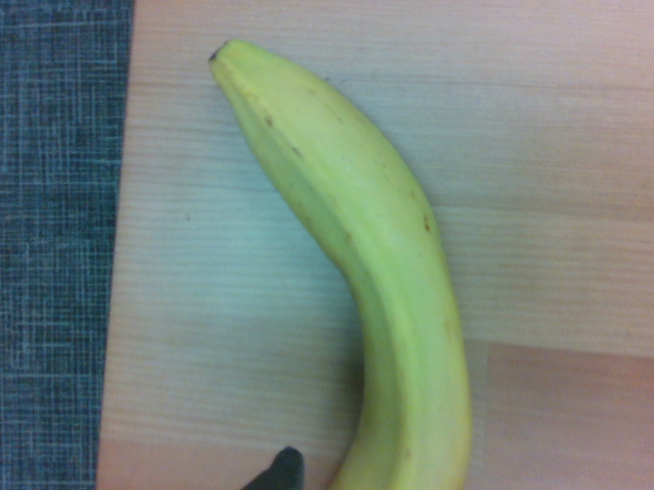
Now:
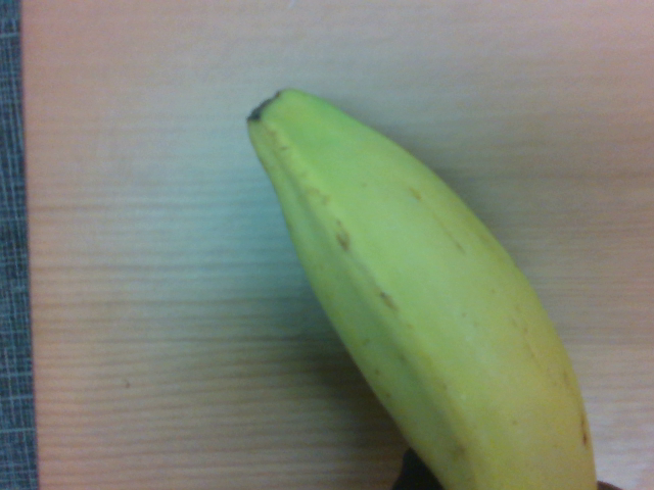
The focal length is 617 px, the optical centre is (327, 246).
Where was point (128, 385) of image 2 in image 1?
[188, 219]
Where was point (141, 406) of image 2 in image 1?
[196, 236]
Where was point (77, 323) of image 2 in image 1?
[156, 169]
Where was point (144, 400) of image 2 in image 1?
[199, 231]
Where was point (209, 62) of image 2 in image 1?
out of view
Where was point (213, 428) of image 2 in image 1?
[246, 256]
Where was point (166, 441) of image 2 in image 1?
[212, 264]
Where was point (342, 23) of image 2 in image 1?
out of view
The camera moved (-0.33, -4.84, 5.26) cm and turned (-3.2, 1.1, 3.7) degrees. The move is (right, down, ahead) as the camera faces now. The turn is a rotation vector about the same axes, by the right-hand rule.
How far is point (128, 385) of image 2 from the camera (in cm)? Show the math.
Same point in image 1: (188, 219)
Lens distortion: small
With the camera's turn undone = (188, 219) rotated by (3.2, -1.1, -3.7) degrees = (172, 194)
Parallax in y = 194 - 385 = -191 px
Pixels from centre = 194 - 246 = -52 px
Depth = (focal length × move down - pixels from centre × move ahead) / parallax = (617 × (-4.84) - (-52) × 5.26) / (-191) = (-2986.28 - (-273.52)) / (-191) = -2712.76 / (-191) = 14.2 cm
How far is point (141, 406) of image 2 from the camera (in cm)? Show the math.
Same point in image 1: (196, 236)
Lens distortion: small
With the camera's turn undone = (196, 236) rotated by (3.2, -1.1, -3.7) degrees = (182, 210)
Parallax in y = 210 - 406 = -196 px
Pixels from centre = 210 - 246 = -36 px
Depth = (focal length × move down - pixels from centre × move ahead) / parallax = (617 × (-4.84) - (-36) × 5.26) / (-196) = (-2986.28 - (-189.36)) / (-196) = -2796.92 / (-196) = 14.3 cm
